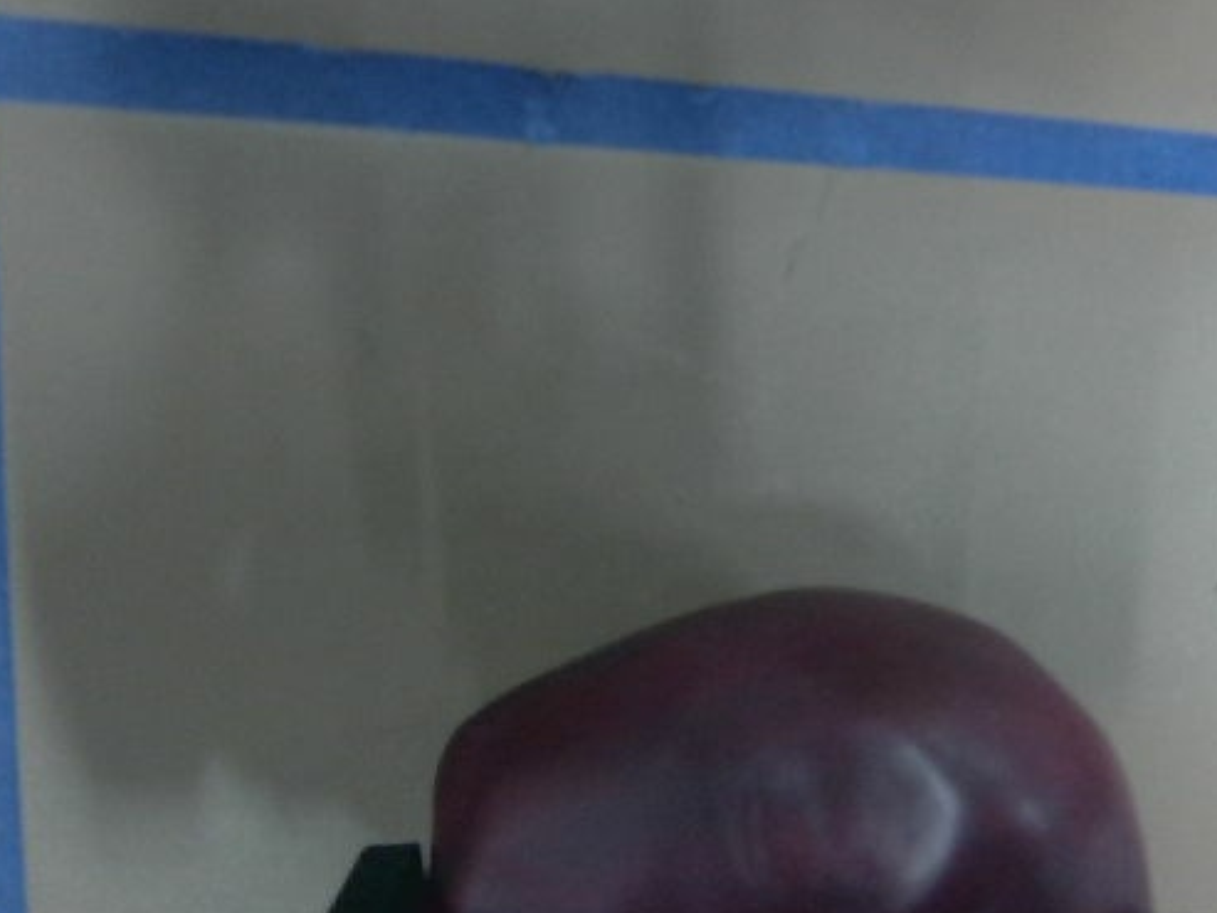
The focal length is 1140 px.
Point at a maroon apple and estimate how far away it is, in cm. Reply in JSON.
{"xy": [808, 813], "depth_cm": 14.1}
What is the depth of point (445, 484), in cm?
16.1
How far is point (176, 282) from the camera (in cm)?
14.6
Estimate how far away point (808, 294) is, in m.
0.172
